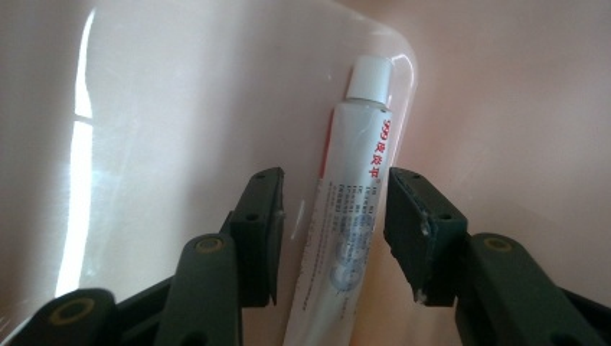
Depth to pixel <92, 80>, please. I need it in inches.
3.8 inches
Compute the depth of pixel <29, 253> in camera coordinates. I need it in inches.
3.9 inches
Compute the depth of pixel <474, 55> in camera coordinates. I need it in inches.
4.2 inches
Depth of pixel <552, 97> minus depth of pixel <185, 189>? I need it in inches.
-1.1 inches
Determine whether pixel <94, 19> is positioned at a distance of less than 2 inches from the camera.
No
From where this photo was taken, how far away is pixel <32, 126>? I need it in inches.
3.7 inches
